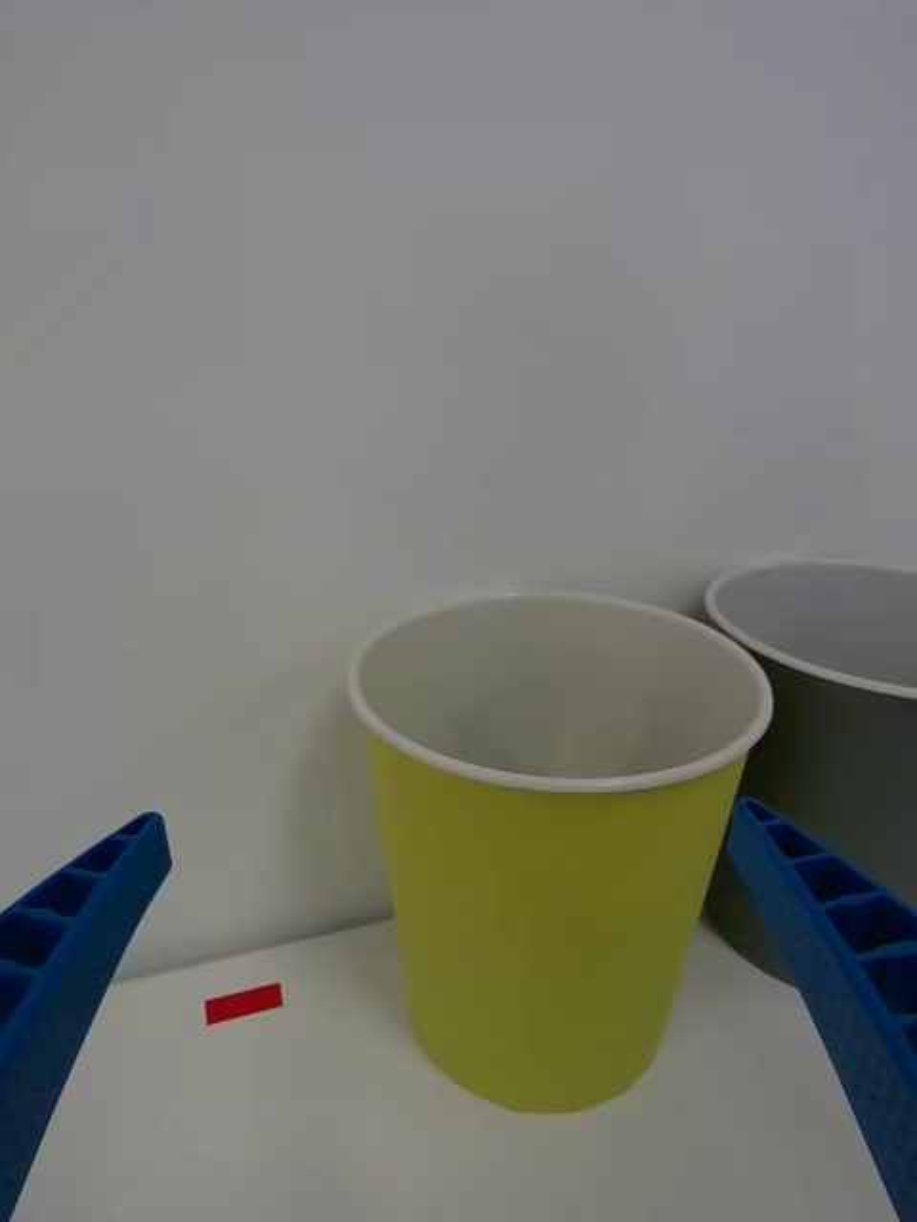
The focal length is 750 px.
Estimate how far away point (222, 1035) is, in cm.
44.3
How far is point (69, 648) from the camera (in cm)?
39.5
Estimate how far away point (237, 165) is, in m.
0.345
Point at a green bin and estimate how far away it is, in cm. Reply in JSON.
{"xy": [554, 841], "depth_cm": 30.2}
